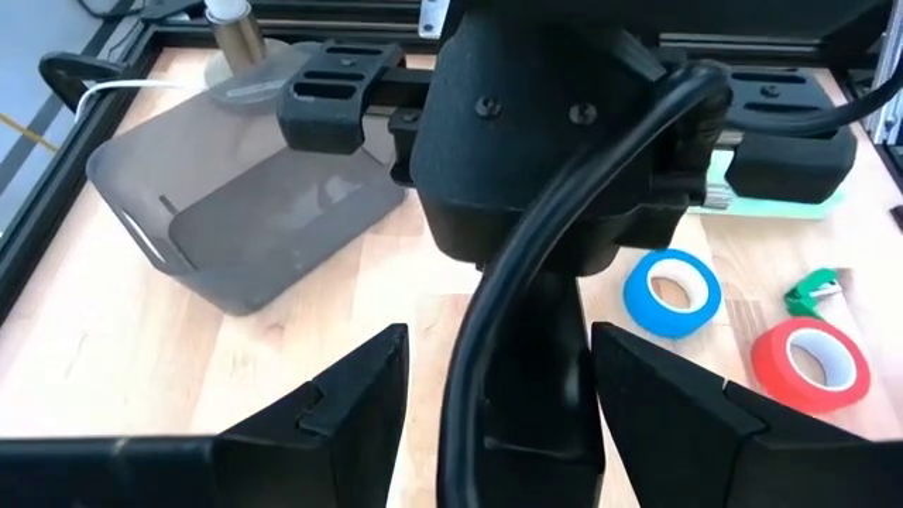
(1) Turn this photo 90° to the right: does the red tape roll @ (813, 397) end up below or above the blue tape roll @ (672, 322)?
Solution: below
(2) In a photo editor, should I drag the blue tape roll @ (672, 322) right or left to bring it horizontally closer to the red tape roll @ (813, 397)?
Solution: right
